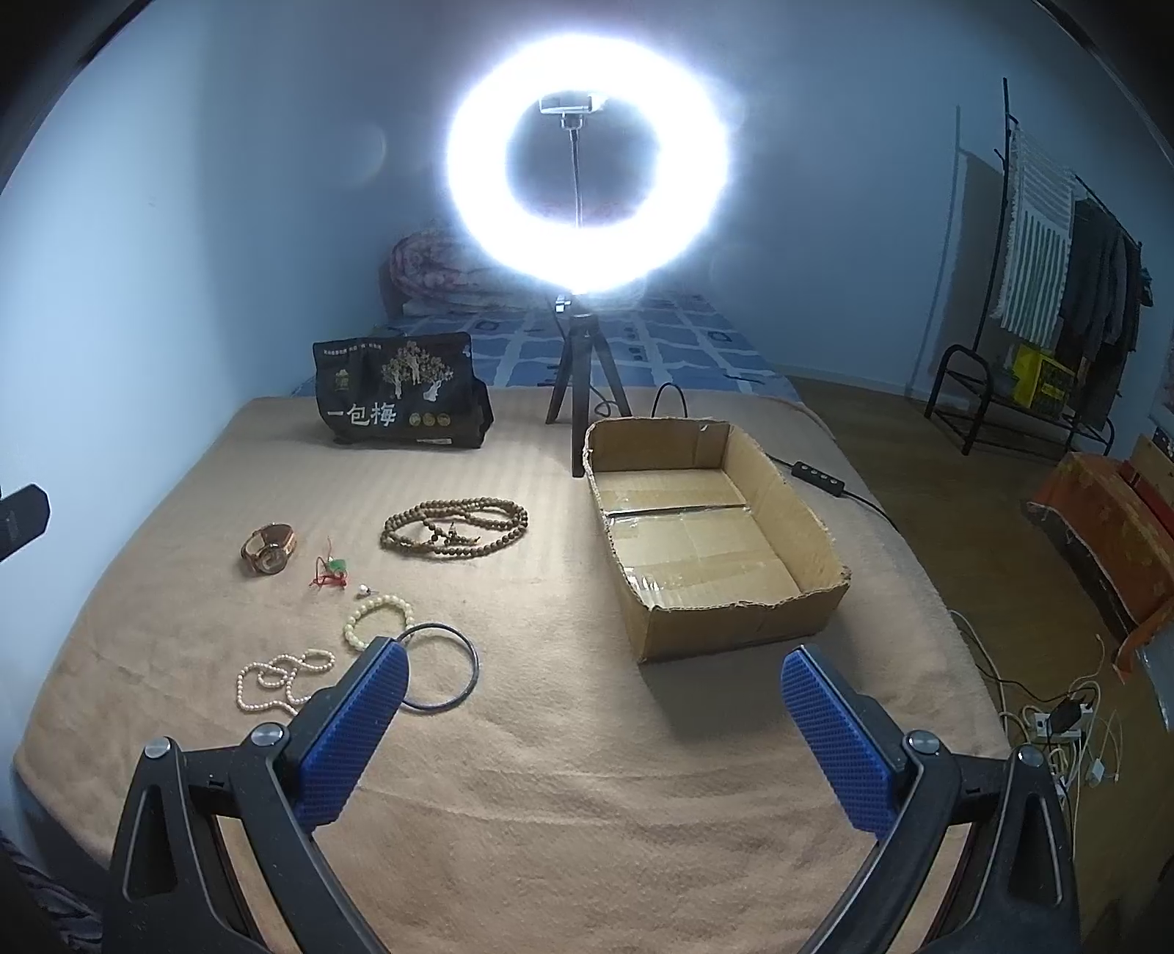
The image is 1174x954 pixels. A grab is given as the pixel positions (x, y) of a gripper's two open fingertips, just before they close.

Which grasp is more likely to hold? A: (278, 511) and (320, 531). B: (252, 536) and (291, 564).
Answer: B

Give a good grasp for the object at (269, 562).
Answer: [[251, 580], [300, 526]]

